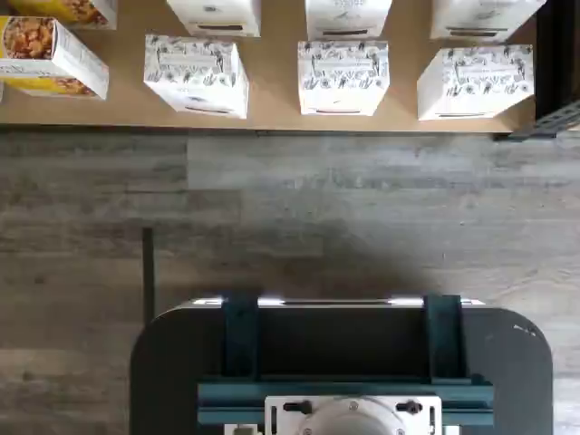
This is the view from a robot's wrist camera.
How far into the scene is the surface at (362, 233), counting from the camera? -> Around 0.975 m.
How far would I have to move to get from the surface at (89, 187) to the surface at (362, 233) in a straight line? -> Around 0.499 m.
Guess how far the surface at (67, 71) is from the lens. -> Around 0.769 m.
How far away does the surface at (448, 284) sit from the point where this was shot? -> Around 0.971 m.
